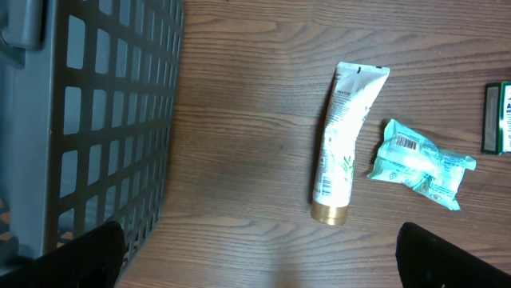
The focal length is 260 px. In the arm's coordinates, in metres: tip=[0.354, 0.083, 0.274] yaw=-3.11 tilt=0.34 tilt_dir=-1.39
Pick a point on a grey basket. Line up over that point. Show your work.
Grey basket: at (88, 88)
Where the gripper would land: (266, 145)
Gap right in the picture ≈ -0.102 m
Gap up in the picture ≈ 0.059 m
Picture right, in the arm's axes = (cos(yaw), sin(yaw)) = (cos(-3.11), sin(-3.11)) = (-1.000, -0.032)
Picture up, in the arm's axes = (-sin(yaw), cos(yaw)) = (0.032, -1.000)
Move = gap right × picture right + gap up × picture up = -0.102 × (-1.000, -0.032) + 0.059 × (0.032, -1.000) = (0.104, -0.056) m
Target = tip + move = (0.354, 0.083) + (0.104, -0.056) = (0.458, 0.027) m
Length of the move = √(0.104² + (-0.056)²) = 0.118 m
Lined up before the move (within 0.02 m)? 0.118 ≥ 0.02, so no
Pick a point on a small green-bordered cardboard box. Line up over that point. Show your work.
Small green-bordered cardboard box: at (497, 101)
Where the gripper would land: (266, 145)
Gap right in the picture ≈ 0.300 m
Gap up in the picture ≈ 0.067 m
Picture right, in the arm's axes = (cos(yaw), sin(yaw)) = (cos(-3.11), sin(-3.11)) = (-1.000, -0.032)
Picture up, in the arm's axes = (-sin(yaw), cos(yaw)) = (0.032, -1.000)
Move = gap right × picture right + gap up × picture up = 0.300 × (-1.000, -0.032) + 0.067 × (0.032, -1.000) = (-0.298, -0.077) m
Target = tip + move = (0.354, 0.083) + (-0.298, -0.077) = (0.056, 0.006) m
Length of the move = √((-0.298)² + (-0.077)²) = 0.308 m
Lined up before the move (within 0.02 m)? 0.308 ≥ 0.02, so no
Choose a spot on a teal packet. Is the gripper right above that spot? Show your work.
Teal packet: at (417, 165)
Where the gripper would land: (266, 145)
Gap right in the picture ≈ 0.191 m
Gap up in the picture ≈ -0.015 m
Picture right, in the arm's axes = (cos(yaw), sin(yaw)) = (cos(-3.11), sin(-3.11)) = (-1.000, -0.032)
Picture up, in the arm's axes = (-sin(yaw), cos(yaw)) = (0.032, -1.000)
Move = gap right × picture right + gap up × picture up = 0.191 × (-1.000, -0.032) + (-0.015) × (0.032, -1.000) = (-0.191, 0.009) m
Target = tip + move = (0.354, 0.083) + (-0.191, 0.009) = (0.163, 0.092) m
Length of the move = √((-0.191)² + 0.009²) = 0.191 m
Lined up (within 0.02 m)? 0.191 ≥ 0.02, so no
